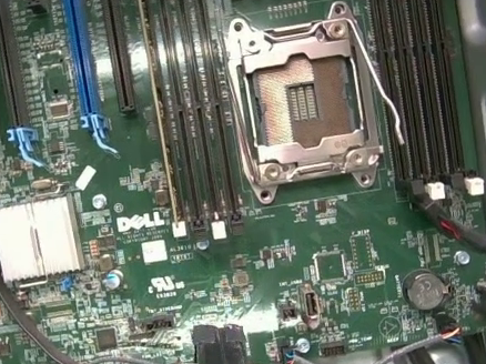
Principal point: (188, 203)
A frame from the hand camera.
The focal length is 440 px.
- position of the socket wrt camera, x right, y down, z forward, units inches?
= (2.6, -2.3, 9.5)
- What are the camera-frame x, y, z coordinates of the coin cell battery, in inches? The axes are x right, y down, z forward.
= (5.1, 1.9, 9.4)
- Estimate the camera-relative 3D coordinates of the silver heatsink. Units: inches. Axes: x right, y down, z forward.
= (-3.3, 0.8, 9.5)
